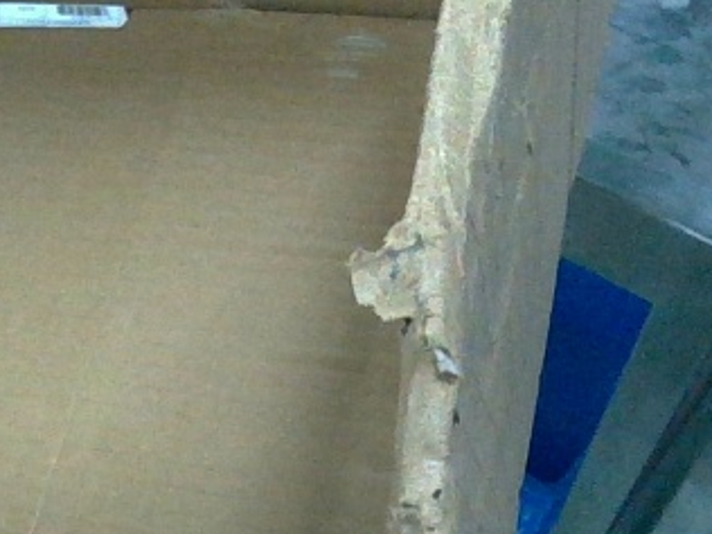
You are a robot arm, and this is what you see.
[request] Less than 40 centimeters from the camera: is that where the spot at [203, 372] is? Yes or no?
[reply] Yes
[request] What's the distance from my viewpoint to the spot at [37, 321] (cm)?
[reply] About 32.5 centimeters
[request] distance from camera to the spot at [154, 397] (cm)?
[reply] About 30.2 centimeters
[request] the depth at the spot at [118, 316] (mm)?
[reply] About 321 millimeters
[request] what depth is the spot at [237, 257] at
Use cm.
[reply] About 32.6 centimeters
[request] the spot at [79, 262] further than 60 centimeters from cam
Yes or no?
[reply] No
